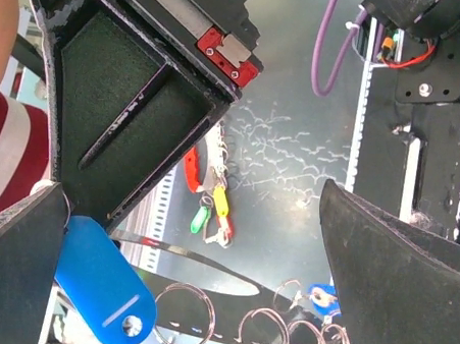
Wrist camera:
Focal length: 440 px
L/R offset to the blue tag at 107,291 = Left by 1.1in.
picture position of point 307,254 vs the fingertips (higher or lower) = Lower.
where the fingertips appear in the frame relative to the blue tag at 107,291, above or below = Above.
